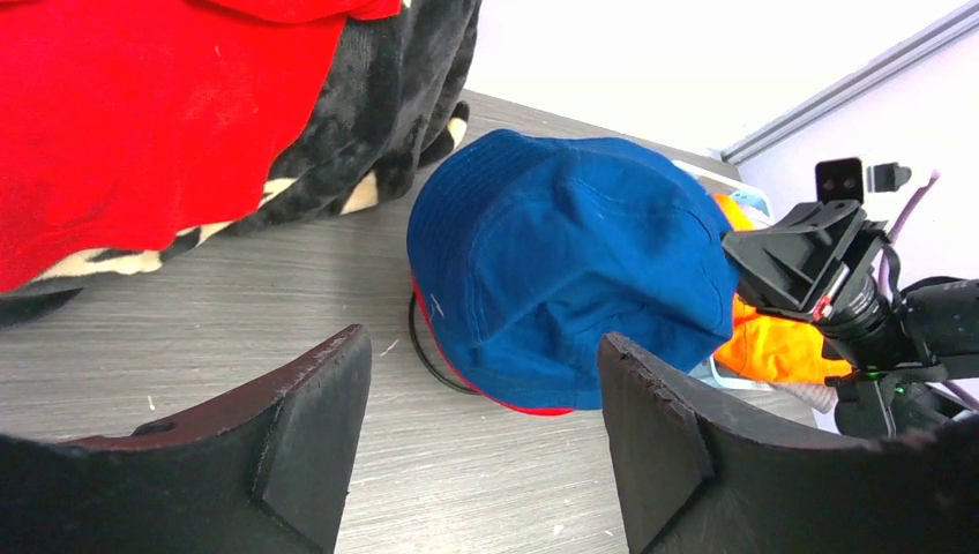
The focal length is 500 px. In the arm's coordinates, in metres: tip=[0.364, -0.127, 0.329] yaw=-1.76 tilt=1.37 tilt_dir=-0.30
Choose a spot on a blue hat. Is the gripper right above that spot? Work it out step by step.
Blue hat: at (567, 266)
Going straight down, the gripper lands at: (293, 455)
Error right in the image ≈ 0.077 m
Error up in the image ≈ 0.070 m
Image right, in the arm's axes = (cos(yaw), sin(yaw)) = (cos(-1.76), sin(-1.76)) = (-0.188, -0.982)
Image up, in the arm's axes = (-sin(yaw), cos(yaw)) = (0.982, -0.188)
Move = error right × image right + error up × image up = 0.077 × (-0.188, -0.982) + 0.070 × (0.982, -0.188) = (0.054, -0.089) m
New position = tip + move = (0.364, -0.127) + (0.054, -0.089) = (0.418, -0.216) m
Length of the move = √(0.054² + (-0.089)²) = 0.104 m
Lined up (within 0.02 m)? 0.104 ≥ 0.02, so no
